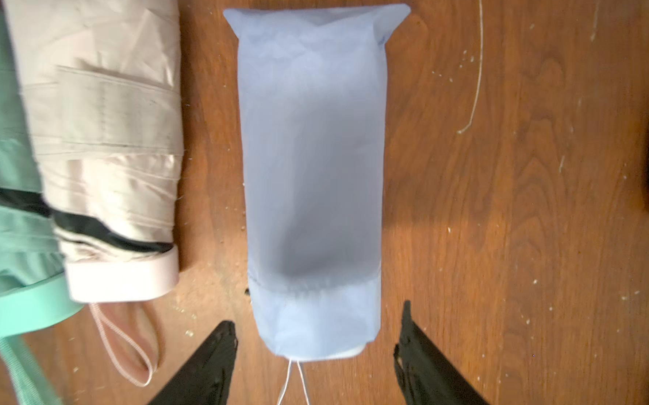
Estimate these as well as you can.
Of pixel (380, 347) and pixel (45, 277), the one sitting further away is pixel (380, 347).
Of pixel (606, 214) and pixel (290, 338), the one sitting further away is pixel (606, 214).
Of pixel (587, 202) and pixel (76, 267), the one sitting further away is pixel (587, 202).
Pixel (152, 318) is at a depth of 160 mm.
